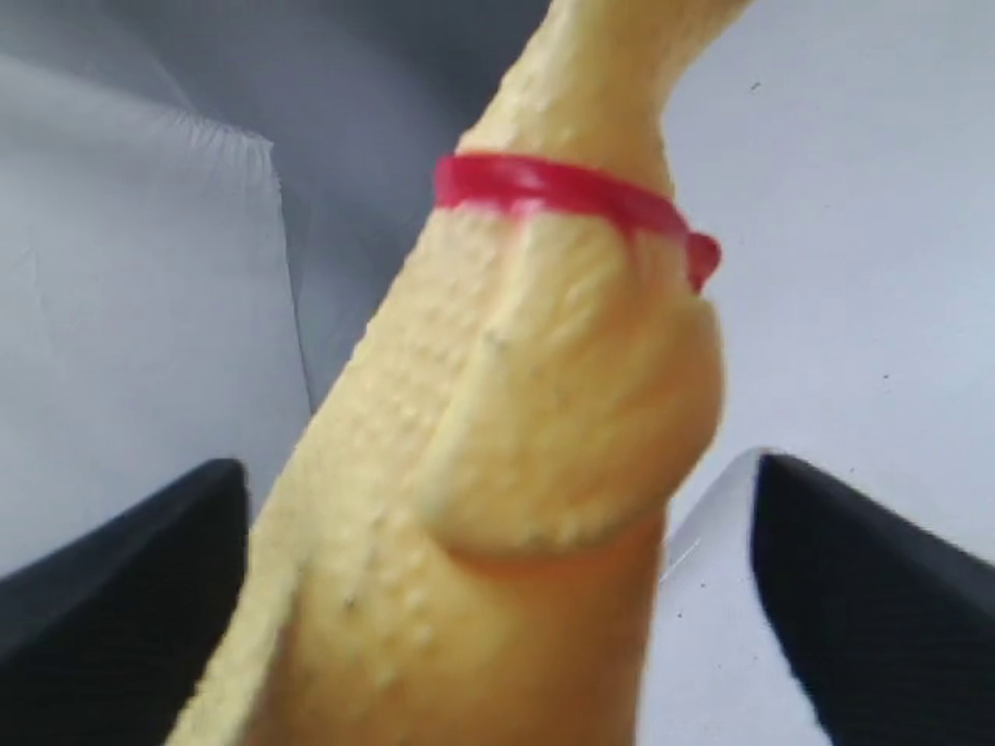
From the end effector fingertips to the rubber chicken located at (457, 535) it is 2.3 centimetres.
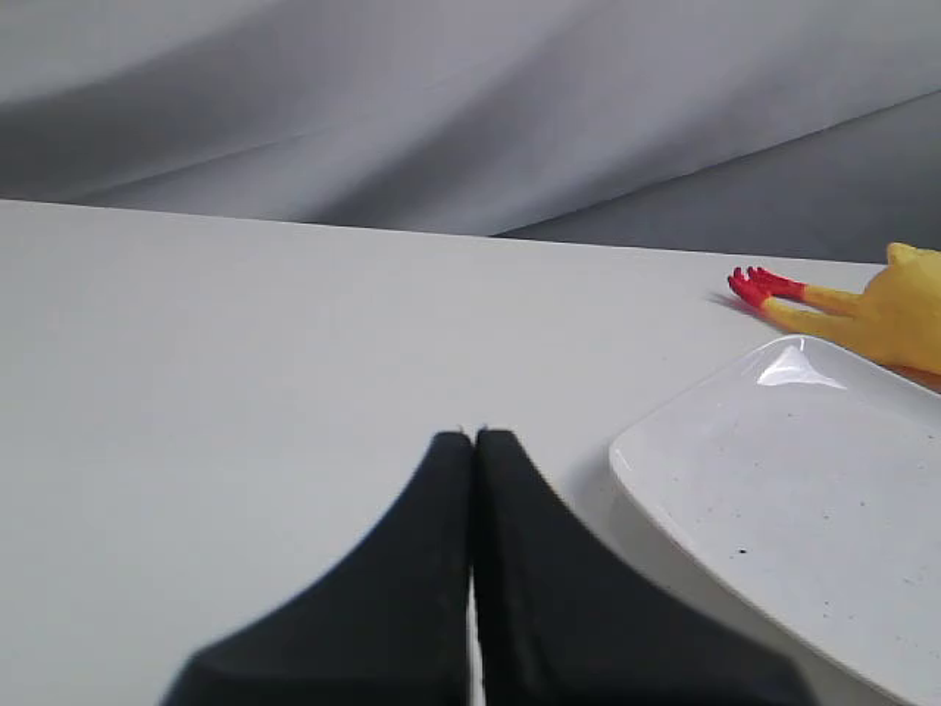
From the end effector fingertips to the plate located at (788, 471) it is 34.2 centimetres.
